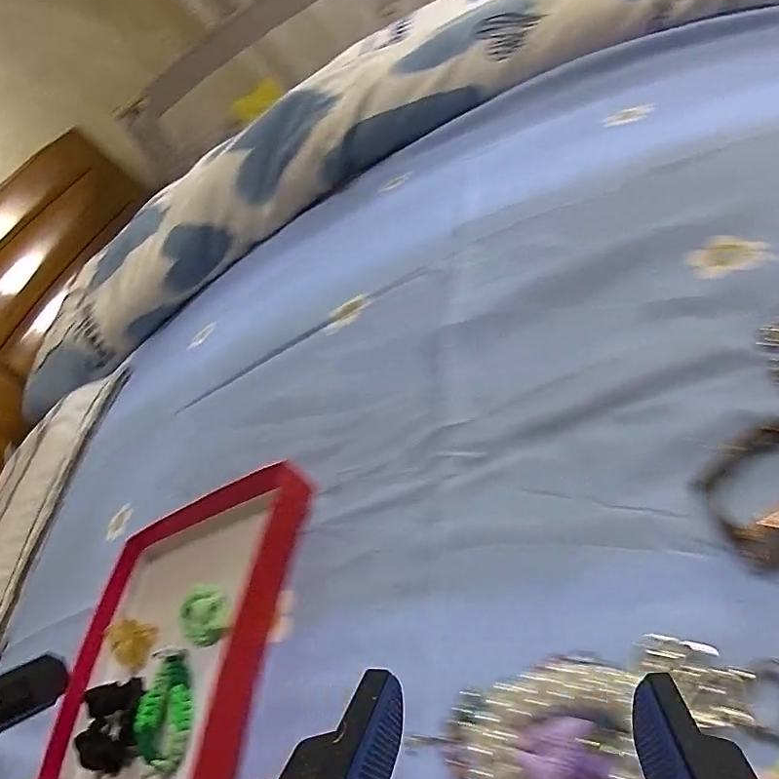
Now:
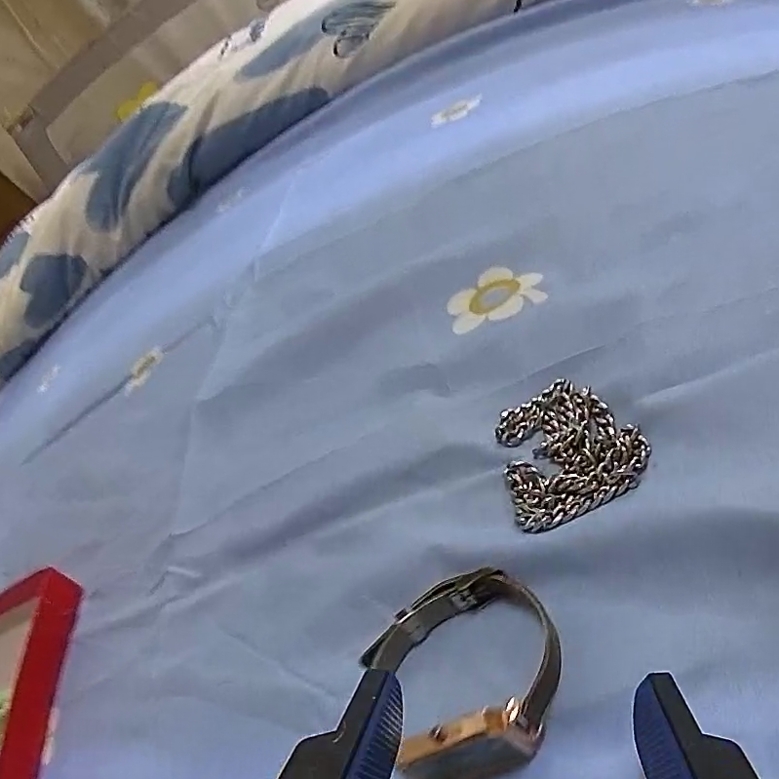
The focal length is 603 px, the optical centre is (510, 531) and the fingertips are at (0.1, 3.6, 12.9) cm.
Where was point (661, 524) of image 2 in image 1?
out of view
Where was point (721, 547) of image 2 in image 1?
out of view
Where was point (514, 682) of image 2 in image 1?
out of view
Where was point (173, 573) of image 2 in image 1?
[448, 456]
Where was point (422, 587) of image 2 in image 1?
[739, 435]
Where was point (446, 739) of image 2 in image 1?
out of view
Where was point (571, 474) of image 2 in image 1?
out of view
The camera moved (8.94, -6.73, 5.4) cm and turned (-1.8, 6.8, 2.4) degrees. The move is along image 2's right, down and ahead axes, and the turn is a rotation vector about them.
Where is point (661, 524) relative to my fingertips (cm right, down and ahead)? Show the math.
Match in image 1: out of view, so can't triangulate
Depth by eye ≈ 16.7 cm
Right of the camera = (x - centre x) × depth / focal length = (661 - 510) × 16.7 / 603 = 4.2 cm
Down from the camera = (y - centre y) × depth / focal length = (524 - 531) × 16.7 / 603 = -0.2 cm
Offset = (right, down, depth) - fingertips = (4.2, -0.2, 16.7) - (0.1, 3.6, 12.9) = (4.1, -3.8, 3.8) cm
Between the fingers? no
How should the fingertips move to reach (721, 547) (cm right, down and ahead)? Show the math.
Match in image 1: out of view, so can't triangulate
Depth by eye ≈ 15.4 cm
Right of the camera ≈ 5.6 cm
Down from the camera ≈ 0.4 cm
Offset = (right, down, depth) - fingertips = (5.6, 0.4, 15.4) - (0.1, 3.6, 12.9) = (5.5, -3.2, 2.5) cm
Between the fingers? no
